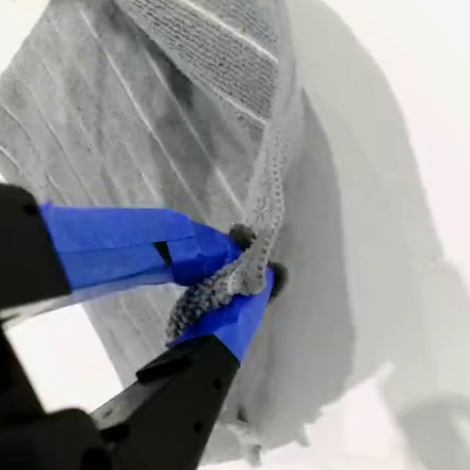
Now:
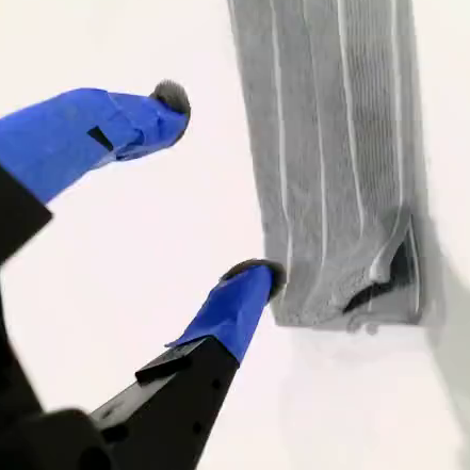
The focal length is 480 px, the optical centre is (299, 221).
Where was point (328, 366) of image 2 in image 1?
out of view
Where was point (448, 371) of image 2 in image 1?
out of view
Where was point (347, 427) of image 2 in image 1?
out of view
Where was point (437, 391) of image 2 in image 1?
out of view
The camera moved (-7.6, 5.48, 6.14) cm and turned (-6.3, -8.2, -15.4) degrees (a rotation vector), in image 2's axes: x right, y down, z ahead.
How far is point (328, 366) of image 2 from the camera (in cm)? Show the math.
Match in image 1: out of view, so can't triangulate
Estimated depth ≈ 24.7 cm
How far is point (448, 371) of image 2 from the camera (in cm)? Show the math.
Match in image 1: out of view, so can't triangulate
Estimated depth ≈ 20.6 cm
